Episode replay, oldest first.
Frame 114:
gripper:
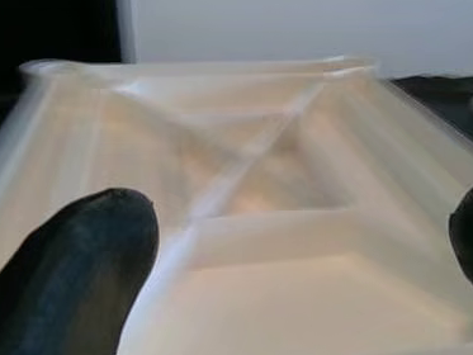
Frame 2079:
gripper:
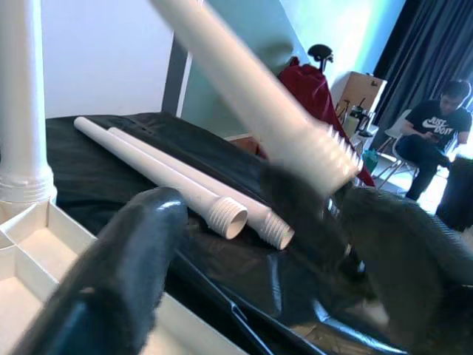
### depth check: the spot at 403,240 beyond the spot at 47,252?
No

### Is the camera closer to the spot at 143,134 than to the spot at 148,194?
No

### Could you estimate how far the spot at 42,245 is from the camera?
10.8 inches

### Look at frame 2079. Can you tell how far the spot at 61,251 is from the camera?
10.7 inches

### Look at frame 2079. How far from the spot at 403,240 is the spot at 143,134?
23.4 inches

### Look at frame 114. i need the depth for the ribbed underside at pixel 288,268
11.9 inches

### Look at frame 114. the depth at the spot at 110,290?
3.1 inches

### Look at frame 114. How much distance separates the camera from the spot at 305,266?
11.9 inches

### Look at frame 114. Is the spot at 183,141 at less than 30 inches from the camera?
Yes

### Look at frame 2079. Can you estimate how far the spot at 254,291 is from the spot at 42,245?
8.2 inches

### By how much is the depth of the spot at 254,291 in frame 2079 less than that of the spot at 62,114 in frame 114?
5.9 inches

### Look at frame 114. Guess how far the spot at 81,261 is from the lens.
2.8 inches

